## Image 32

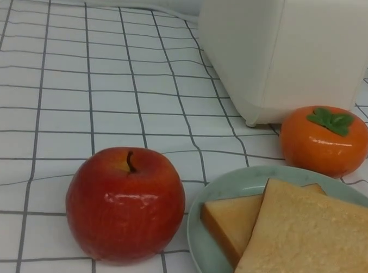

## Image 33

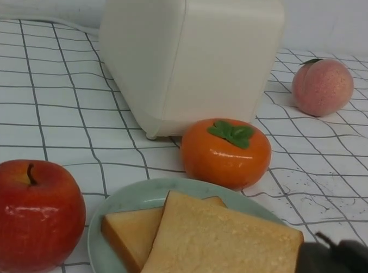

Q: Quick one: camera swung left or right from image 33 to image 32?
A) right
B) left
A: B)
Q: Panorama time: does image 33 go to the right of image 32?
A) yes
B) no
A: A)
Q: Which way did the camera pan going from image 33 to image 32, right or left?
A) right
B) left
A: B)
